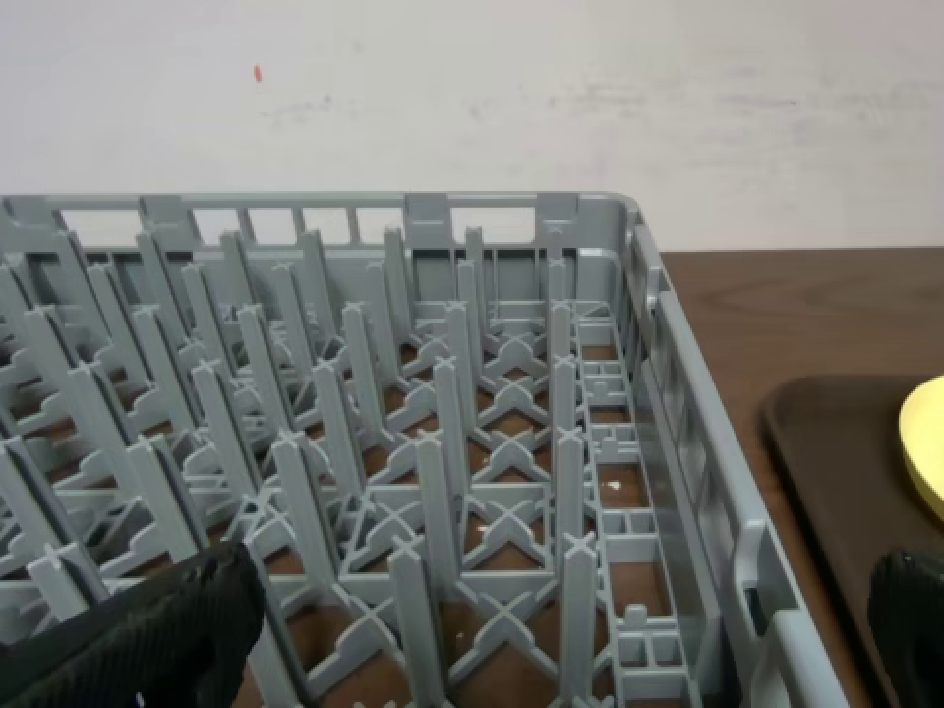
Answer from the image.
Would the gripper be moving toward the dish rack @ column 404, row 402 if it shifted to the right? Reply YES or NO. NO
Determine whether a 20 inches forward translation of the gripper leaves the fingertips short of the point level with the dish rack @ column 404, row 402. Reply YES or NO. NO
